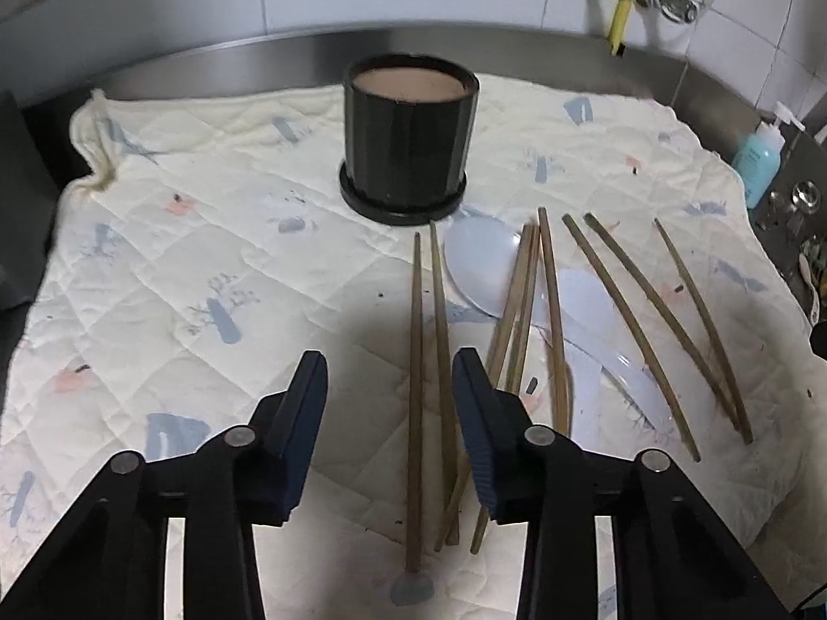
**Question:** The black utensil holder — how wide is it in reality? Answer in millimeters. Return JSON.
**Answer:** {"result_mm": 97}

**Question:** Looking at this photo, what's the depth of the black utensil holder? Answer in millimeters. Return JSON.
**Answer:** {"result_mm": 276}

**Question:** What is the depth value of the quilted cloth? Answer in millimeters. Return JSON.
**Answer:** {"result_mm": 282}

